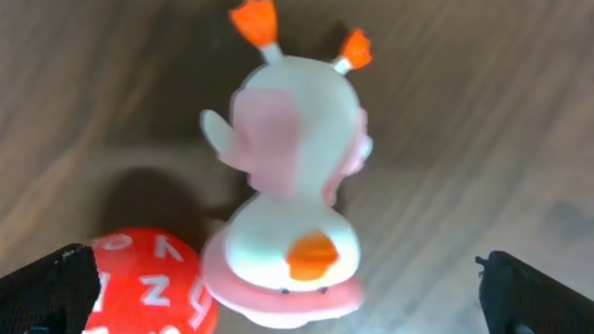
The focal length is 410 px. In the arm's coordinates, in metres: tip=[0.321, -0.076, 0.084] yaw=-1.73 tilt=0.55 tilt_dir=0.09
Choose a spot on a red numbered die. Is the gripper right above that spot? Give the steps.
Red numbered die: at (143, 298)
Going straight down, the gripper lands at: (304, 247)
Offset right in the picture ≈ -0.055 m
Offset up in the picture ≈ -0.019 m
Picture right, in the arm's axes = (cos(yaw), sin(yaw)) = (cos(-1.73), sin(-1.73)) = (-0.159, -0.987)
Picture up, in the arm's axes = (-sin(yaw), cos(yaw)) = (0.987, -0.159)
Move = offset right × picture right + offset up × picture up = -0.055 × (-0.159, -0.987) + (-0.019) × (0.987, -0.159) = (-0.010, 0.057) m
Goal = tip + move = (0.321, -0.076) + (-0.010, 0.057) = (0.311, -0.019) m
Length of the move = √((-0.010)² + 0.057²) = 0.058 m
Lined up (within 0.02 m)? 0.058 ≥ 0.02, so no
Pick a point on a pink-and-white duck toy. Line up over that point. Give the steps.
Pink-and-white duck toy: at (288, 171)
Going straight down, the gripper lands at: (304, 247)
Offset right in the picture ≈ -0.006 m
Offset up in the picture ≈ 0.026 m
Picture right, in the arm's axes = (cos(yaw), sin(yaw)) = (cos(-1.73), sin(-1.73)) = (-0.159, -0.987)
Picture up, in the arm's axes = (-sin(yaw), cos(yaw)) = (0.987, -0.159)
Move = offset right × picture right + offset up × picture up = -0.006 × (-0.159, -0.987) + 0.026 × (0.987, -0.159) = (0.027, 0.002) m
Goal = tip + move = (0.321, -0.076) + (0.027, 0.002) = (0.348, -0.074) m
Length of the move = √(0.027² + 0.002²) = 0.027 m
Already lined up (within 0.02 m)? 0.027 ≥ 0.02, so no
